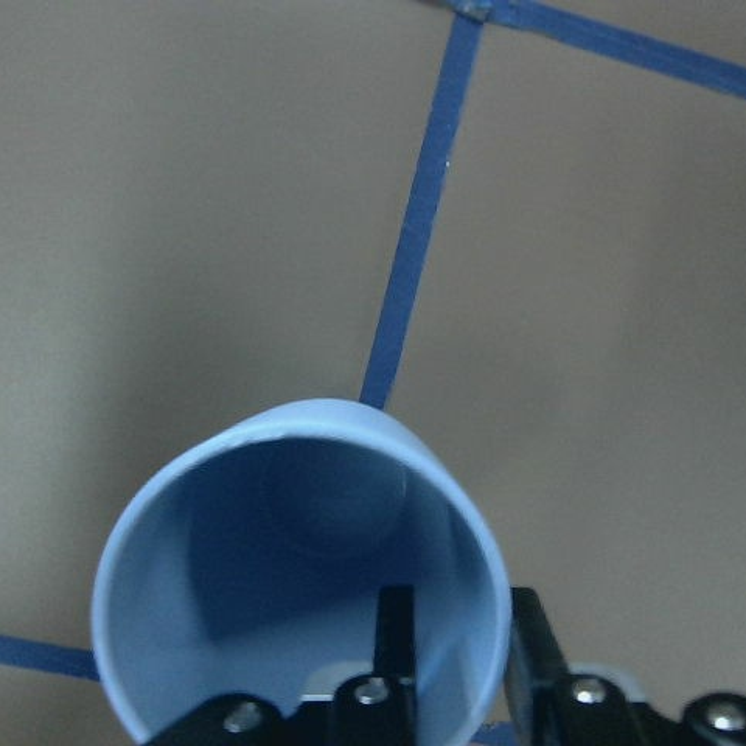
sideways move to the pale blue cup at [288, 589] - 0.047 meters left.
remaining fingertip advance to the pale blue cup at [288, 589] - 0.057 meters.
